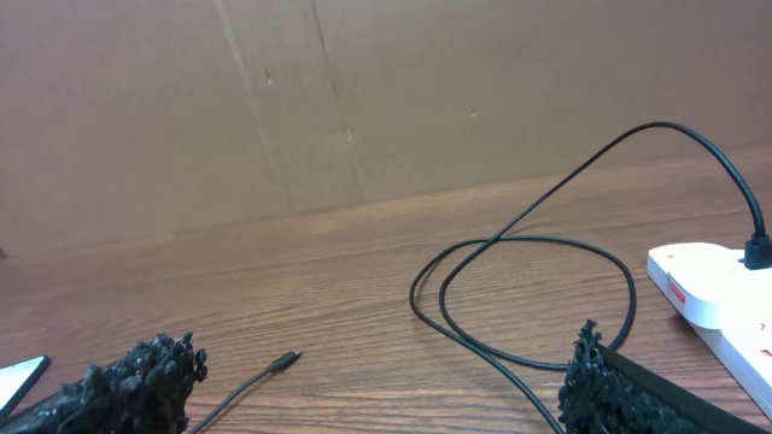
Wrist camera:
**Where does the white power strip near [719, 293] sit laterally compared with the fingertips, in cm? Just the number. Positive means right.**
22.1

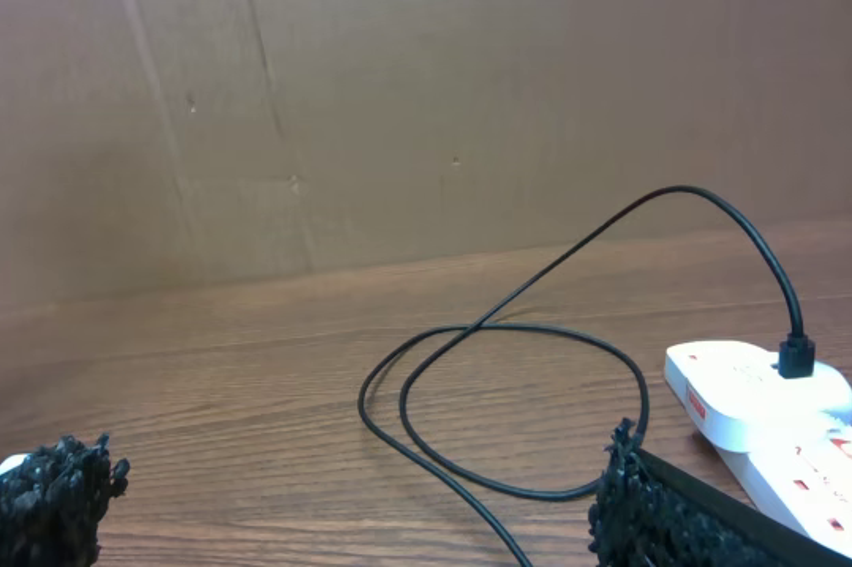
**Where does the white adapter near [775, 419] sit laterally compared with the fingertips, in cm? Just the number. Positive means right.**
21.2

